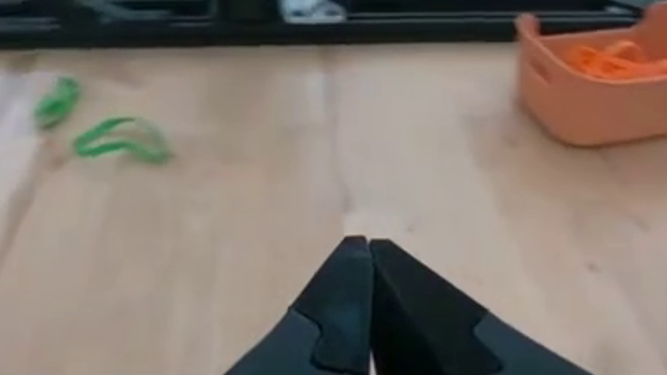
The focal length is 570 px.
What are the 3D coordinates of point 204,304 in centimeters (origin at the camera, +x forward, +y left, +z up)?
(28.8, 6.5, -5.8)

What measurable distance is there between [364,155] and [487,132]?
9.3 centimetres

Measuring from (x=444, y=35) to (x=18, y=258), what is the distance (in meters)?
0.374

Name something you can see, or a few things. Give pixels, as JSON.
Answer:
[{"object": "orange basket", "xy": [636, 63]}]

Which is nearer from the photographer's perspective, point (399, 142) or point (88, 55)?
point (399, 142)

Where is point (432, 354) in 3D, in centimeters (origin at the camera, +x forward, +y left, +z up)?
(6.7, -1.1, -1.9)

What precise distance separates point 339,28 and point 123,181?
0.230 m

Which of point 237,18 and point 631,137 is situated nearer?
point 631,137

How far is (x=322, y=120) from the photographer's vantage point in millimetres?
409

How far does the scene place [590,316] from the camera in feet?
0.953

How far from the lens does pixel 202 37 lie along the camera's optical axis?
18.80 inches

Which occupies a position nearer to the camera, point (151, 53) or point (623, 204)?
point (623, 204)

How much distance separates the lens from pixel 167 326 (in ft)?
0.907

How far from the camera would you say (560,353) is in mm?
274

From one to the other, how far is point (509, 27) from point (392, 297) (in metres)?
0.471

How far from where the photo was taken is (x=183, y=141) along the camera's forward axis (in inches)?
15.20

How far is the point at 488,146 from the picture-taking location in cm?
39.3

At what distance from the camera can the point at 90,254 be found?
0.308 meters
